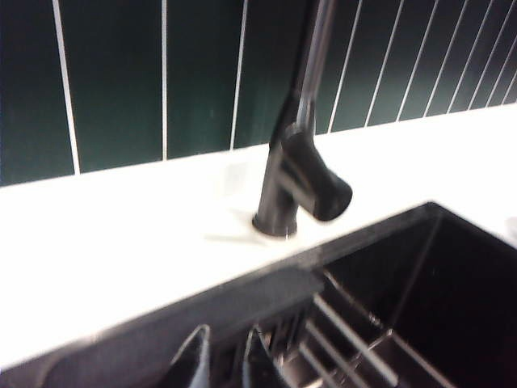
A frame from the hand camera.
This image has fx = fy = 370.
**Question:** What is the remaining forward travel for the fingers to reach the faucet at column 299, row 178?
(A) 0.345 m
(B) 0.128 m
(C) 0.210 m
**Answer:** C

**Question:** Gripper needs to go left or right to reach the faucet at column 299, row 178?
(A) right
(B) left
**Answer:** A

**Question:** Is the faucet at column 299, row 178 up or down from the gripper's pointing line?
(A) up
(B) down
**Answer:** B

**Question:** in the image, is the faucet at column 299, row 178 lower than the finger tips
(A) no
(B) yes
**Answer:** A

